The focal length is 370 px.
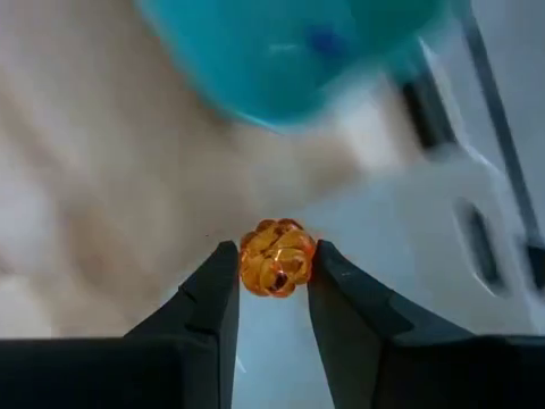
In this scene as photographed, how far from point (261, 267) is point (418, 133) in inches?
8.84

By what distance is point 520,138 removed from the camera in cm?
40.9

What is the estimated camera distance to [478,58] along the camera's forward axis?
1.235 ft

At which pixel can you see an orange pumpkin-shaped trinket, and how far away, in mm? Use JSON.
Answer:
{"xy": [275, 259], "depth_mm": 98}

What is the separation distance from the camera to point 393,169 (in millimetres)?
275

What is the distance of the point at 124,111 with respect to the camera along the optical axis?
205 millimetres

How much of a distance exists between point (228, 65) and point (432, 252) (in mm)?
183

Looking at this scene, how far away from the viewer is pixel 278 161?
0.793 ft

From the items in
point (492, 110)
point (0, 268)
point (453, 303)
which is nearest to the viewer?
point (0, 268)

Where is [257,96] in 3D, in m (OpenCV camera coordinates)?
(-0.010, -0.067, 0.228)

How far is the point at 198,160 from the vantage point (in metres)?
0.222

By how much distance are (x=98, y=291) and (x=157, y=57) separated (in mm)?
140

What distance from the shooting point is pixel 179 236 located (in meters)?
0.221

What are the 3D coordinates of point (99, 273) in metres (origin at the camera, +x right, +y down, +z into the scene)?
(-0.100, 0.040, 0.205)

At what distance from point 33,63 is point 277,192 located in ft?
0.516

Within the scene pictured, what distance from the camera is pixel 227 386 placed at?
7.2cm

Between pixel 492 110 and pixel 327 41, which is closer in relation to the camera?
pixel 327 41

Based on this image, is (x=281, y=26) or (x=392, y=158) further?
(x=392, y=158)
